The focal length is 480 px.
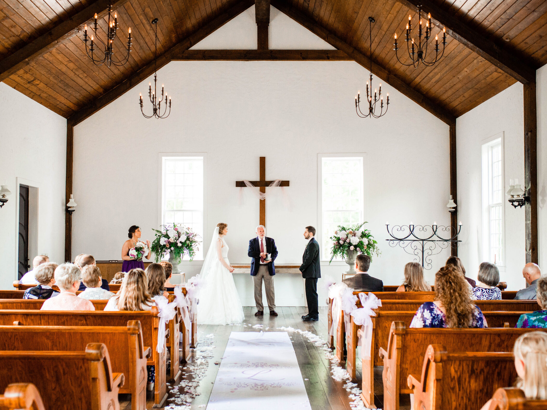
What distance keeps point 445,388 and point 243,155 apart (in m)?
6.86

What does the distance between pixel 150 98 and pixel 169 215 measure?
2.43 m

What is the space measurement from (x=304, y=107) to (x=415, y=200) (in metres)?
2.70

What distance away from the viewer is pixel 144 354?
344cm

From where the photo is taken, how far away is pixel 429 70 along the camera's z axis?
788cm

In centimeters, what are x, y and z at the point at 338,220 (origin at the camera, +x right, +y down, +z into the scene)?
(121, 28, 898)

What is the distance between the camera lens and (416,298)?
15.4 feet

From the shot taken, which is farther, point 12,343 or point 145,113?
point 145,113

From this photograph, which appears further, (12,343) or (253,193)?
(253,193)

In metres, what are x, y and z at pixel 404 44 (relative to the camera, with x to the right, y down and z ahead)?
(2.09, -2.56, 7.67)

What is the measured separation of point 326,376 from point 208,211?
495cm

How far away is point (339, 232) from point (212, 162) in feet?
8.85

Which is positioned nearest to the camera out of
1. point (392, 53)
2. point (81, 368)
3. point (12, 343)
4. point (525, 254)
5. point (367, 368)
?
point (81, 368)

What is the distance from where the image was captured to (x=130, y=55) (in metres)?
8.14

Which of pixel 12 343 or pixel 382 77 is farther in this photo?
pixel 382 77

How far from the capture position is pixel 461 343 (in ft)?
9.96

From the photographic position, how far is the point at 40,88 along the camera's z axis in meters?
7.37

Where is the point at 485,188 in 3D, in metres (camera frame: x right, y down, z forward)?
(3.48, -0.28, 7.92)

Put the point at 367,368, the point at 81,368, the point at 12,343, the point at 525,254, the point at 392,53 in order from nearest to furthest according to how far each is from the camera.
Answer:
1. the point at 81,368
2. the point at 12,343
3. the point at 367,368
4. the point at 525,254
5. the point at 392,53

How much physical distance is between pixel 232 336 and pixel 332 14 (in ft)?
18.5

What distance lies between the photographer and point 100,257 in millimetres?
8752

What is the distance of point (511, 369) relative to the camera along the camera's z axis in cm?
241

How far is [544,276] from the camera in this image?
3142 millimetres
